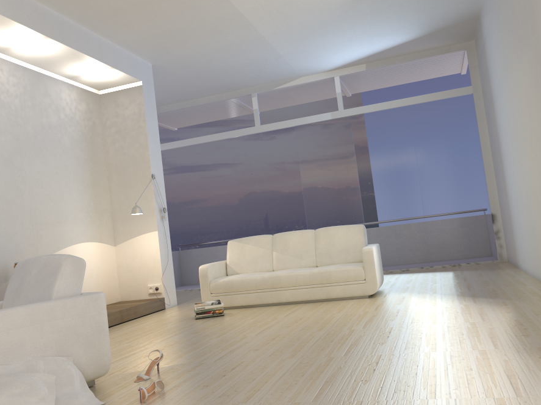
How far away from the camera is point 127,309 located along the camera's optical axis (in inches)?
257

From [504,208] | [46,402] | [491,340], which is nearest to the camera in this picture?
[46,402]

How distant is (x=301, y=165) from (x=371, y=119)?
1.45 metres

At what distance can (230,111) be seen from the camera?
11093 millimetres

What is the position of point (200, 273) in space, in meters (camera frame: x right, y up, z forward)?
(-0.86, -0.88, 6.68)

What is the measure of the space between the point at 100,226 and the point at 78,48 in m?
2.44

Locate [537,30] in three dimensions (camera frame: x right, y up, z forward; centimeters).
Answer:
(212, 137, 434)

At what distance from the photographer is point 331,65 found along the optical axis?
9163 millimetres

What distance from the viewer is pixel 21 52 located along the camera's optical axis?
6.09 metres

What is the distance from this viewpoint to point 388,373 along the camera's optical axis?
291 centimetres

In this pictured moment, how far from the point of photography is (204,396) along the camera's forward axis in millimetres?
2874

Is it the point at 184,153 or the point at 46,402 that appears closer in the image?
the point at 46,402

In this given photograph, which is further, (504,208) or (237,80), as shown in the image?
(237,80)

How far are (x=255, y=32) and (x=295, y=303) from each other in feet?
12.0

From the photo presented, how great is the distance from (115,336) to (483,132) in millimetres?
6455

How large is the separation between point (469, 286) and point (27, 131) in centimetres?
539

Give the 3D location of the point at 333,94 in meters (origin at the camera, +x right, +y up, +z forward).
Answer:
(1.26, 2.15, 10.75)

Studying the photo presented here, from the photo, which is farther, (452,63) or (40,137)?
(452,63)

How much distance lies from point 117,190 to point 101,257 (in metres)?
1.00

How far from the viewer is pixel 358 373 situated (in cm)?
297

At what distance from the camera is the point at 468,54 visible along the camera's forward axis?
29.0 feet

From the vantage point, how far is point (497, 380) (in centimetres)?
257

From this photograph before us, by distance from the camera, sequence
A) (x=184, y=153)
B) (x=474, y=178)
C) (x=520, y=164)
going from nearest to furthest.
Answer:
1. (x=520, y=164)
2. (x=474, y=178)
3. (x=184, y=153)
